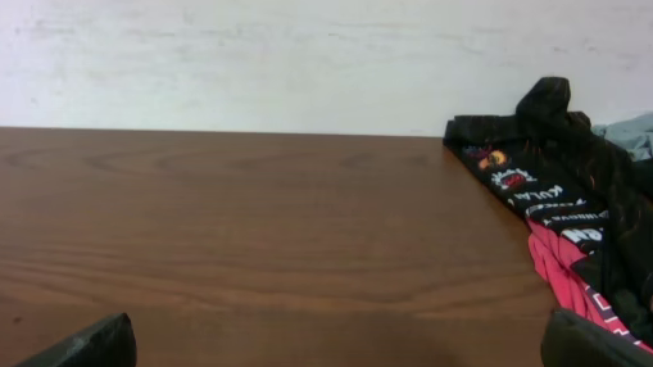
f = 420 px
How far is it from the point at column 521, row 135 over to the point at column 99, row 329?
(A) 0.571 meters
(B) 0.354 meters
(A)
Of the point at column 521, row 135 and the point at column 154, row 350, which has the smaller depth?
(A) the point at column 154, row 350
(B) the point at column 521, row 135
(A)
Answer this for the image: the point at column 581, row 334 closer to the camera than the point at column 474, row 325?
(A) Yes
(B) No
(A)
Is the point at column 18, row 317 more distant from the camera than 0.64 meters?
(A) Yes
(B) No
(B)
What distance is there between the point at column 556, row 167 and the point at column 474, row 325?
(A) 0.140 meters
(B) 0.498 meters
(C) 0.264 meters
(C)
